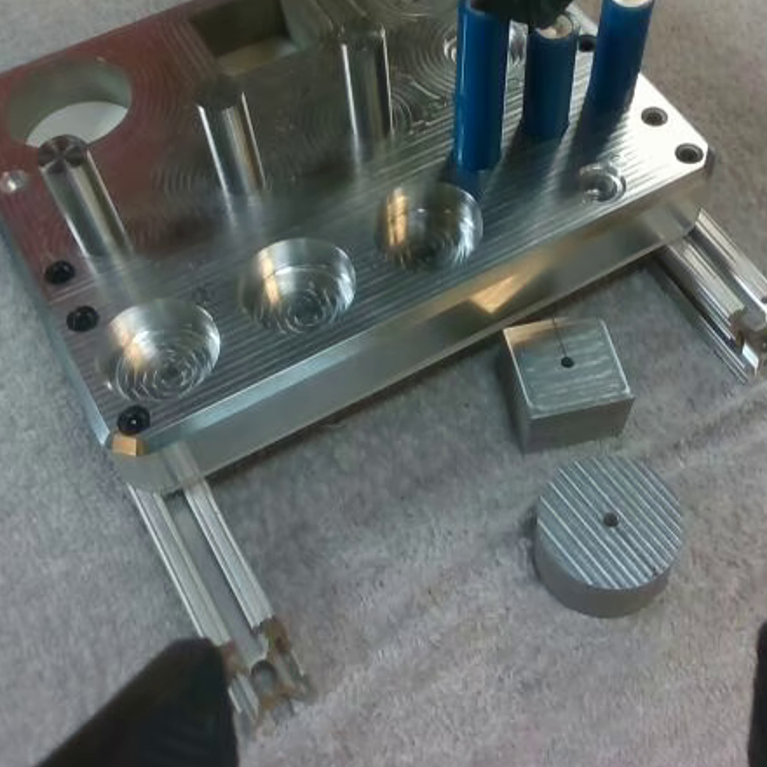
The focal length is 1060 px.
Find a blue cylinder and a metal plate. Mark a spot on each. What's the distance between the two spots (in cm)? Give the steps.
Blue cylinder: at (481, 33), depth ≈ 34.2 cm
Metal plate: at (229, 366), depth ≈ 35.6 cm
Gap across the image ≈ 13.6 cm
Depth gap = 35.6 - 34.2 = 1.4 cm
Straight-line distance = √(gap across the image² + depth gap²) = √(13.6² + 1.4²) = 13.7 cm
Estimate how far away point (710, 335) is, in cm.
42.3
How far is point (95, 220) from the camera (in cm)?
36.3
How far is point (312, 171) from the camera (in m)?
0.397
